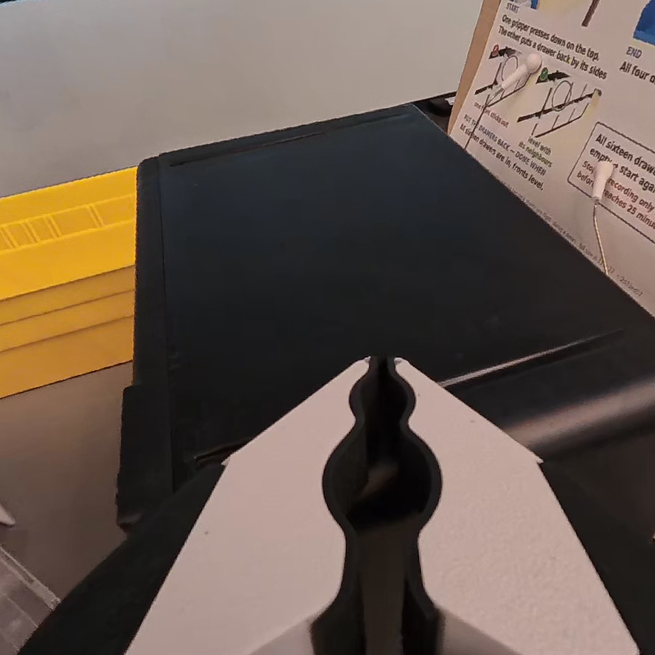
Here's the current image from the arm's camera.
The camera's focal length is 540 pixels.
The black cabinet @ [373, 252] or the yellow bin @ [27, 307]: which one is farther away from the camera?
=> yellow bin
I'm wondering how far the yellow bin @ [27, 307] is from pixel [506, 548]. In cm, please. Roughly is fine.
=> 49
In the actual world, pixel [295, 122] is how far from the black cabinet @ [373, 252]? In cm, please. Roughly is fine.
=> 297
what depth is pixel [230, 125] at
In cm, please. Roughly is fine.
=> 294
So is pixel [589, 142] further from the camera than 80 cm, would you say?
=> nope
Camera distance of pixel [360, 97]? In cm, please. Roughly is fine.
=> 303
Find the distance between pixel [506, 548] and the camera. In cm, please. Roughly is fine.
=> 7
